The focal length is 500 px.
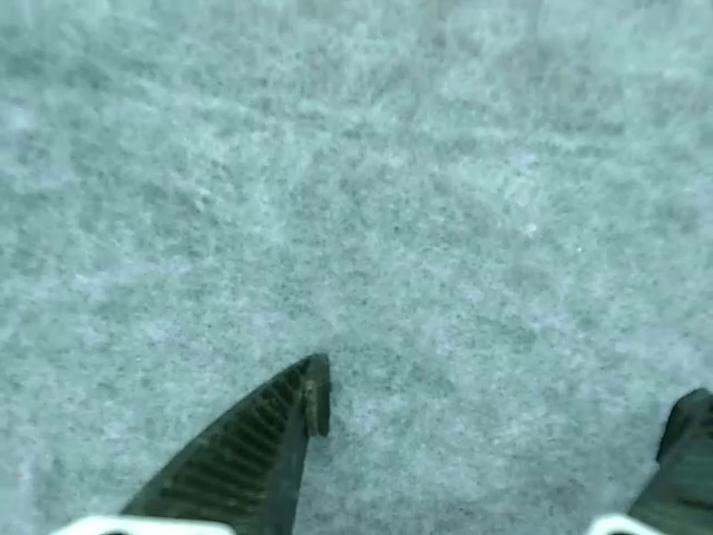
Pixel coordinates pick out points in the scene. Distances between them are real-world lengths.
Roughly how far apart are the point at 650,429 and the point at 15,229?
15.6cm

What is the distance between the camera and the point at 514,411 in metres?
0.121

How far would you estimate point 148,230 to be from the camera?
115 millimetres

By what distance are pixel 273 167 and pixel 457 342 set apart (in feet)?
0.191

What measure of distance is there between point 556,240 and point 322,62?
0.065m

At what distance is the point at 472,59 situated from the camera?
0.355 ft

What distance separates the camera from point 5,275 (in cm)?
11.7

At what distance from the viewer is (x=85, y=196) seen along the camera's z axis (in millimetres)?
114

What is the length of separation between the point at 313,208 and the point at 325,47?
0.035 metres

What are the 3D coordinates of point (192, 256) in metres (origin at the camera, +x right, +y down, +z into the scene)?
(-0.041, -0.003, 0.116)

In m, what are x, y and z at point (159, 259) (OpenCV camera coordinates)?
(-0.048, -0.002, 0.116)

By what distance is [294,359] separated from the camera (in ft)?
0.391

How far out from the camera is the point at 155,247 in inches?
4.54

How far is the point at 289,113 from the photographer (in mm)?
111

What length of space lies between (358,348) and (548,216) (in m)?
0.053

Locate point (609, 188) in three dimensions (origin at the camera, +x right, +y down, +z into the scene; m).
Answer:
(0.053, -0.018, 0.113)

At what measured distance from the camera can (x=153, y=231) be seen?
0.115 meters

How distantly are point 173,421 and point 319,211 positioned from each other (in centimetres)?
6.2
